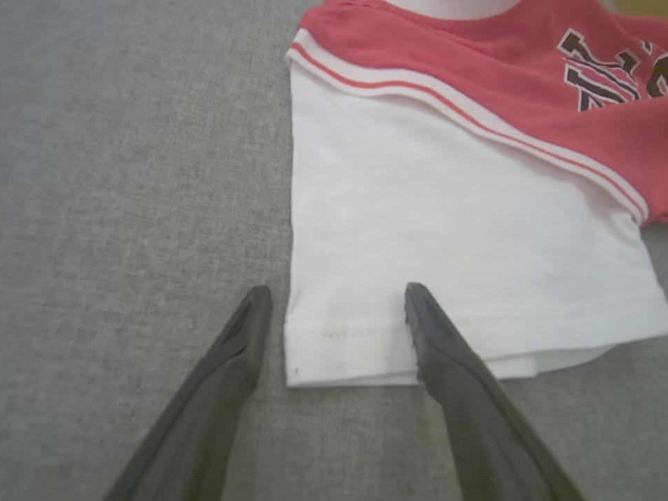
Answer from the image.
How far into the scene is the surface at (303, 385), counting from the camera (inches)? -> approx. 3 in
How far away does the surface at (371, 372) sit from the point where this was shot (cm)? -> approx. 9 cm
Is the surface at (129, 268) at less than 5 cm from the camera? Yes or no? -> no
